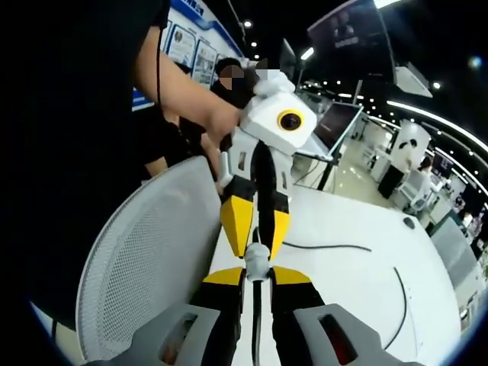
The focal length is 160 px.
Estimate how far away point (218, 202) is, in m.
0.417
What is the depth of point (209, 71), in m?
2.257
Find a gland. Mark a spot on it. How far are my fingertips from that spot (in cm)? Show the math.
Where the fingertips would meet: at (256, 263), depth ≈ 12.5 cm
Gland: at (257, 259), depth ≈ 11.4 cm
Ahead = object depth - fingertip depth = 11.4 - 12.5 = -1.1 cm
Right of the fingertips ≈ 0.0 cm
Down from the fingertips ≈ -0.9 cm
Straight-line distance = √(ahead² + right² + down²) = √((-1.1)² + 0.0² + (-0.9)²) = 1.4 cm
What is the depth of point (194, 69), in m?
1.818
